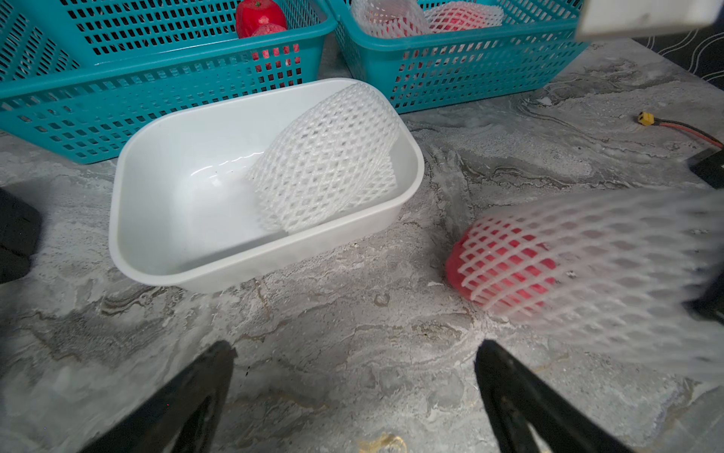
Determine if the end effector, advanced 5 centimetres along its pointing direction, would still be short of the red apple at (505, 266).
Yes
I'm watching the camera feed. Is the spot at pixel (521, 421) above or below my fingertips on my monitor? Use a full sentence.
In the 2D image, the spot at pixel (521, 421) is below the fingertips.
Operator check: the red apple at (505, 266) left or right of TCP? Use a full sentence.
With respect to the fingers, the red apple at (505, 266) is located on the right.
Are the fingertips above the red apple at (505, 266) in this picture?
No.
